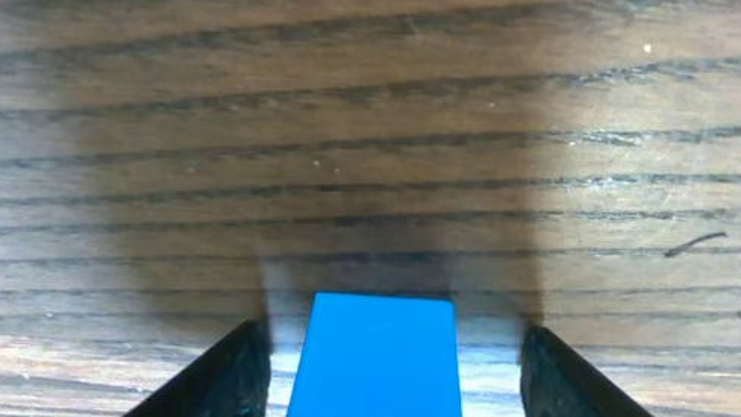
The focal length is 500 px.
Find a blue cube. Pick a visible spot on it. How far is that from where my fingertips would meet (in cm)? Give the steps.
Where the fingertips would meet: at (393, 347), depth: about 9.9 cm
Blue cube: at (375, 402), depth: about 7.4 cm
Forward = object depth - fingertip depth = 7.4 - 9.9 = -2.5 cm
Right of the fingertips: about -0.3 cm
Down from the fingertips: about 0.0 cm
Total distance = sqrt(forward^2 + right^2 + down^2) = sqrt((-2.5)^2 + (-0.3)^2 + 0.0^2) = 2.5 cm
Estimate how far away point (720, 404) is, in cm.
10.7
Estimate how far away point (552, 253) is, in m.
0.09
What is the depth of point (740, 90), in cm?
7.1
